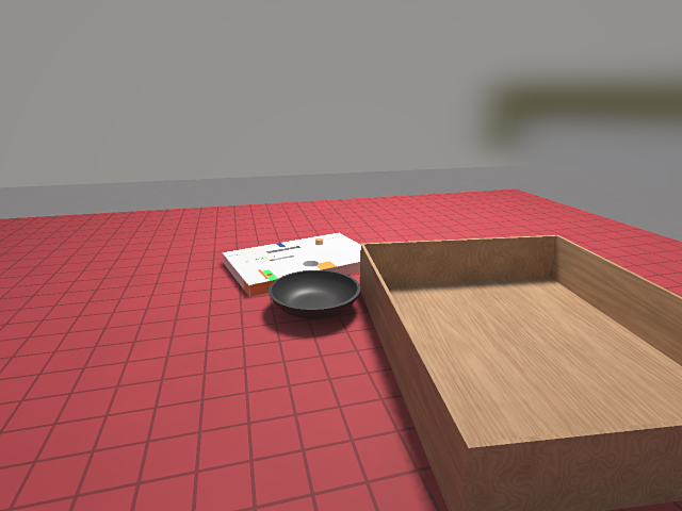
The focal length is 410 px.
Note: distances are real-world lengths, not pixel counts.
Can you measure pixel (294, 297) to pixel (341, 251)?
0.12 m.

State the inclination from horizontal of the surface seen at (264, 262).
0 degrees.

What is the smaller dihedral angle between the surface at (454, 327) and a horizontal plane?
0 degrees.

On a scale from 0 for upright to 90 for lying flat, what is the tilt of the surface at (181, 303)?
90 degrees.

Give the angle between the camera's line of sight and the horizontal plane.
21 degrees.

